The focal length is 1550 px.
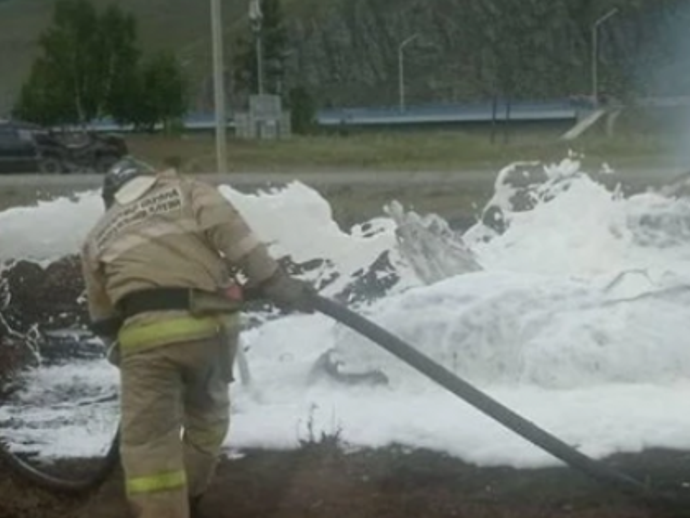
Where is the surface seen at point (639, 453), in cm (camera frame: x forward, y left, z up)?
(845, -162, -107)

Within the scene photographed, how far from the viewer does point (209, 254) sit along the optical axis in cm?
680

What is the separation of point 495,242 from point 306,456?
4.87 m

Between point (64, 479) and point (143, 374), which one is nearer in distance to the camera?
point (143, 374)

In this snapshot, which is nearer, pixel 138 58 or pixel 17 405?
pixel 17 405

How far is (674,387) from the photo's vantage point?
9.63m

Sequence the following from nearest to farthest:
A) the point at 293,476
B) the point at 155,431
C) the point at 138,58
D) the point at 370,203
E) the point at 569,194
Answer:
the point at 155,431
the point at 293,476
the point at 569,194
the point at 370,203
the point at 138,58

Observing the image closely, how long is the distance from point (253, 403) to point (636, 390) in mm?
2376

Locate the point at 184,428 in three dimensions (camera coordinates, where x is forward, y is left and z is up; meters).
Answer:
(7.15, 0.73, -0.77)

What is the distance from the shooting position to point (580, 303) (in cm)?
1010

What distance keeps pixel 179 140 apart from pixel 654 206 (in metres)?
47.8

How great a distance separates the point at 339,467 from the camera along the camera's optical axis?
322 inches

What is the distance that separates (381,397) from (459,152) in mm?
35293

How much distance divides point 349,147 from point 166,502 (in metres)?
40.2

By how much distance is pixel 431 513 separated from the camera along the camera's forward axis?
7.26 metres

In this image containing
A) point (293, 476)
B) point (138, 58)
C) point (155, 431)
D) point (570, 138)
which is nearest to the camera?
point (155, 431)

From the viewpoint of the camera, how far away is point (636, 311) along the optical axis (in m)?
9.90

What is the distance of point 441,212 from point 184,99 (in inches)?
1926

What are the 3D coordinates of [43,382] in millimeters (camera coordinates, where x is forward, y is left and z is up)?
(10973, 2098, -860)

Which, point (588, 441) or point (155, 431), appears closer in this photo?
point (155, 431)

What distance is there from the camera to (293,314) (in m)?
12.4

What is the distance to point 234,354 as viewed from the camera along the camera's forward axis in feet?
23.0

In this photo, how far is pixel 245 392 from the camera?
984 centimetres
